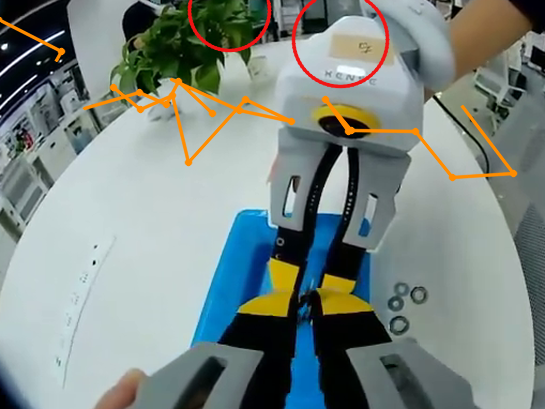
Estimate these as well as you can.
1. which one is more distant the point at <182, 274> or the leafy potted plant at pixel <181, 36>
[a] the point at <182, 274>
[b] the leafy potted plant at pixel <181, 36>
b
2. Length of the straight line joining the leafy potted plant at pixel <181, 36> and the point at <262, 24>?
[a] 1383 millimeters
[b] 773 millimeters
a
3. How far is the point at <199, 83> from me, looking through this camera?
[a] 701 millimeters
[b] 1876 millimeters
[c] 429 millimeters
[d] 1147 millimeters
c
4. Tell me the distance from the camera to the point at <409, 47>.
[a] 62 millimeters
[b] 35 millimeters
a
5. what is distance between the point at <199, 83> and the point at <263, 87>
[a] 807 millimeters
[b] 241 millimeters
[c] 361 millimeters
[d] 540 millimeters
b
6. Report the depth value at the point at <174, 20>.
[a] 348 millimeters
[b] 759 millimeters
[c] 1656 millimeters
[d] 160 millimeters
a
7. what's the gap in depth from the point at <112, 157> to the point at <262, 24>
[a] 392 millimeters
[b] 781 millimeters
b
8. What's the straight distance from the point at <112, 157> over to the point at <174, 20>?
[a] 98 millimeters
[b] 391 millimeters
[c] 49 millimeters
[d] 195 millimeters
b
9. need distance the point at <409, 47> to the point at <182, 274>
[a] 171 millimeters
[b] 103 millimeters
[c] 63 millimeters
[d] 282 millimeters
d
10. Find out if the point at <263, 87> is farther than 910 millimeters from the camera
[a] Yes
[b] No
b
